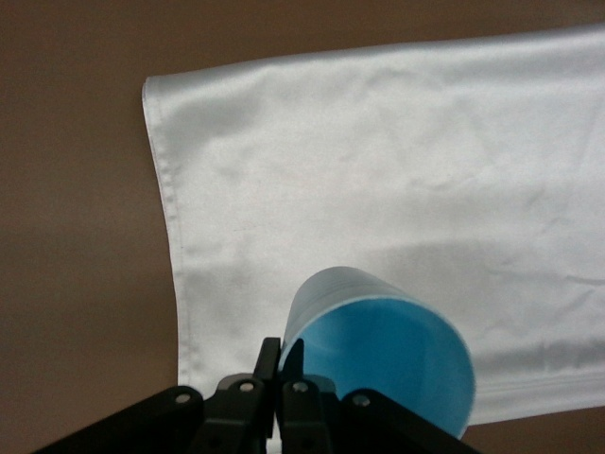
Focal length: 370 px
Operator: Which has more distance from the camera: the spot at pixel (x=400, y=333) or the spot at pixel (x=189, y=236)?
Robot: The spot at pixel (x=189, y=236)
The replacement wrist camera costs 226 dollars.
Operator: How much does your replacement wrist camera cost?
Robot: The replacement wrist camera costs 226 dollars.
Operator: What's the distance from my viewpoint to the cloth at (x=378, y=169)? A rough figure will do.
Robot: About 34cm
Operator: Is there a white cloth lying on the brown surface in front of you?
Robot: Yes, a white cloth is lying on the brown surface.
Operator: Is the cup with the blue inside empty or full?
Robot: Empty
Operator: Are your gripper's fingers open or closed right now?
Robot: My gripper's fingers are closed at the rim of the cup.
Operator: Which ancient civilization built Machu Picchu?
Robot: The Inca
